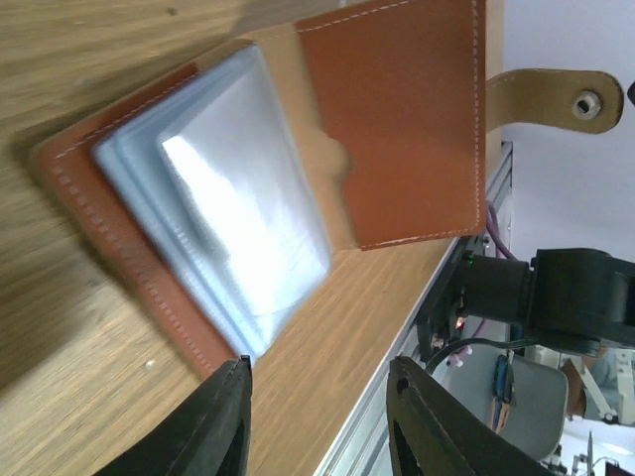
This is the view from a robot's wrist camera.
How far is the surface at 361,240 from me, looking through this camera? About 17.3 cm.
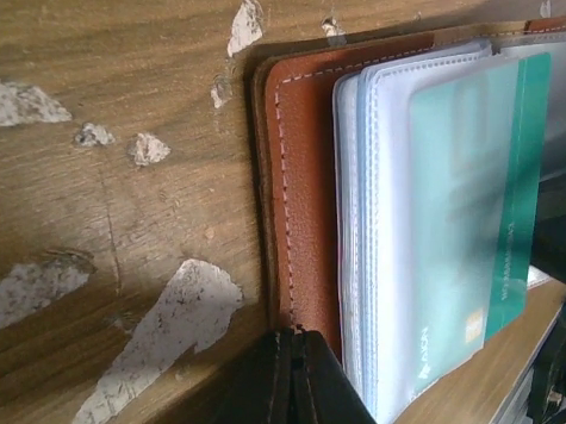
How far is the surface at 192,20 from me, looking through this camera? About 6.6 cm.
